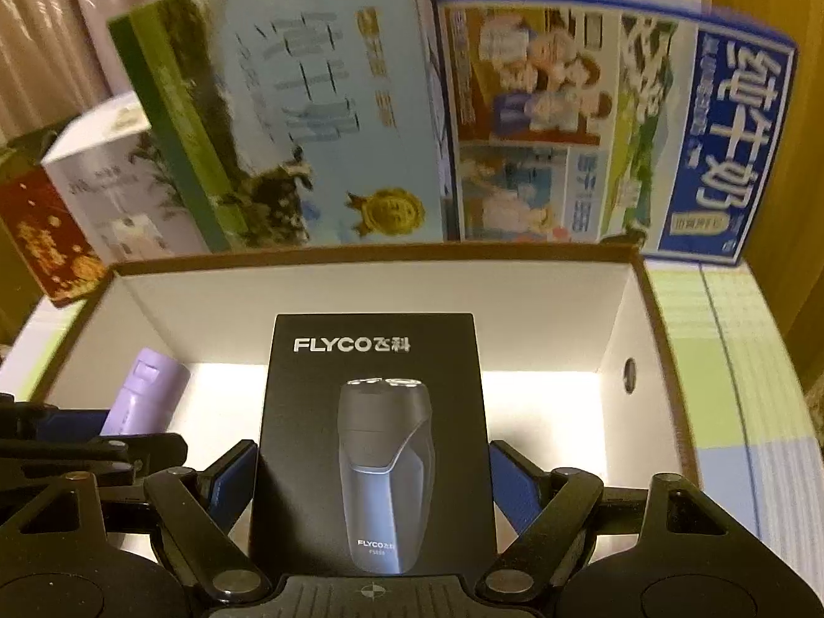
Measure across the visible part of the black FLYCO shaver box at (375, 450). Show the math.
Actual size ≈ 6.8 cm
Opposite edges: (260, 450), (487, 450)
Apparent size = 487 - 260 = 227 px
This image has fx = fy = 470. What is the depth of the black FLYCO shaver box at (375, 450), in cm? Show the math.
Distance from the camera = focal length · actual size / apparent size = 470 · 6.8 / 227 = 14.1 cm
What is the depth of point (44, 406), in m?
0.170
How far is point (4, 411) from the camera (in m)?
0.151
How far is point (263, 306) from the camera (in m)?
0.298
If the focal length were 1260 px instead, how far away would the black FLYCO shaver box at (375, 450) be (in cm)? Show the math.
Distance from the camera = focal length · actual size / apparent size = 1260 · 6.8 / 227 = 37.7 cm
